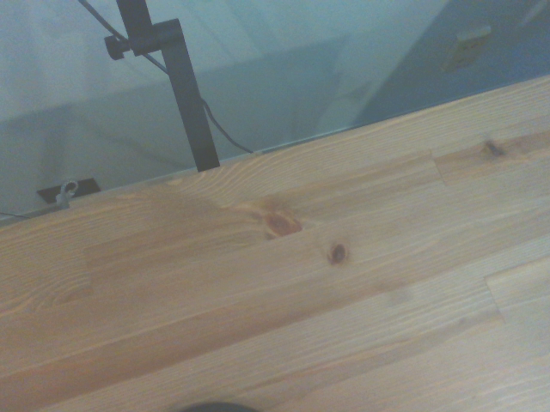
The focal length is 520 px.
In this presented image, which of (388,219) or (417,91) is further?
(417,91)

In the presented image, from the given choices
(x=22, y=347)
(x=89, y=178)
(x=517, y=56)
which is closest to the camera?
(x=22, y=347)

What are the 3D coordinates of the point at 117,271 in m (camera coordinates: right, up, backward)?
(-0.141, -0.054, -0.474)

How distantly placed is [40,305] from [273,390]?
21.8 cm

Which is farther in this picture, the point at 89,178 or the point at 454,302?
the point at 89,178

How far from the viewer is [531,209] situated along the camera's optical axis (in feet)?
1.678

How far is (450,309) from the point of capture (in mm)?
478

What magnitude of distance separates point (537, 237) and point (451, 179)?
96mm

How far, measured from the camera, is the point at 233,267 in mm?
480

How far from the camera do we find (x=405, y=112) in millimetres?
1274

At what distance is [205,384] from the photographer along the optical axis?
448mm

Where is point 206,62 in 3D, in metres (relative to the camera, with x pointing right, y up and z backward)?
(-0.106, 0.242, -0.839)

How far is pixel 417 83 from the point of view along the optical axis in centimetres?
114.7

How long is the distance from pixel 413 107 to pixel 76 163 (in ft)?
2.559

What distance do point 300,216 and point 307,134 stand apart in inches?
29.24

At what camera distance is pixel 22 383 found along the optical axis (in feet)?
1.450

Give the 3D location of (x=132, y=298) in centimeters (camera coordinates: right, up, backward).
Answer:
(-12.5, -7.7, -46.8)

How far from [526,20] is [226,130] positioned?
2.087ft

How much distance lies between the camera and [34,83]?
765mm

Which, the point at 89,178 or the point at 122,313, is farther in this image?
the point at 89,178

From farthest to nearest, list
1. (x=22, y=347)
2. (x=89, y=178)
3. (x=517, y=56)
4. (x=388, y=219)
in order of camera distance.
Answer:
(x=517, y=56), (x=89, y=178), (x=388, y=219), (x=22, y=347)

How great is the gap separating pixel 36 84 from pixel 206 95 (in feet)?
0.911

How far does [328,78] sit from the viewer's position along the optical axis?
1006mm
